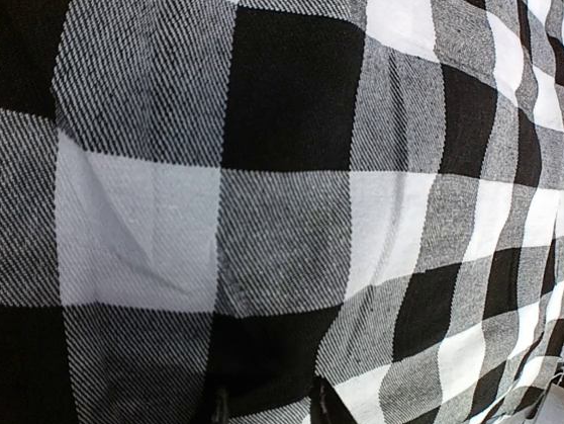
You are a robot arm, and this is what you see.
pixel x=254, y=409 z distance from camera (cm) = 9.5
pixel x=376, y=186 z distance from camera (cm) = 10.0
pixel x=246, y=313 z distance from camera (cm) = 8.6
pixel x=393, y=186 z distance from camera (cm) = 10.4
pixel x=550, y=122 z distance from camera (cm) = 17.8
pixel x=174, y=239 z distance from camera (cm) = 7.2
